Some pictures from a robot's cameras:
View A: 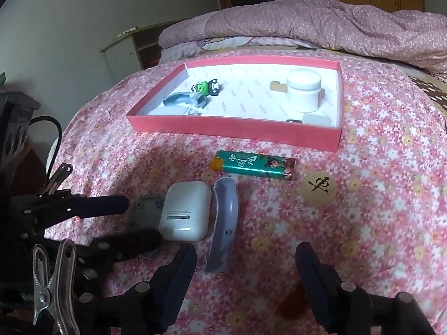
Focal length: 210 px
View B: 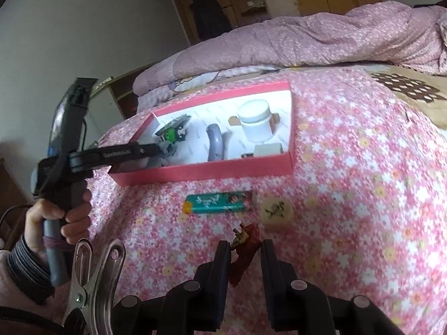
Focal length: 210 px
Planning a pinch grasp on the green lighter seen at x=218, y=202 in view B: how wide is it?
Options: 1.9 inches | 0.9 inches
0.9 inches
